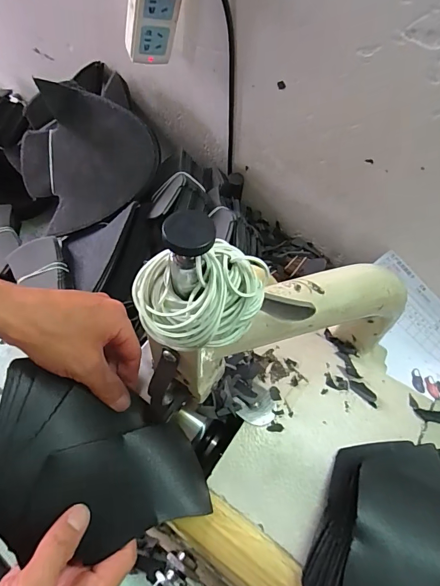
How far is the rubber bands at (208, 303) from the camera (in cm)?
19.4
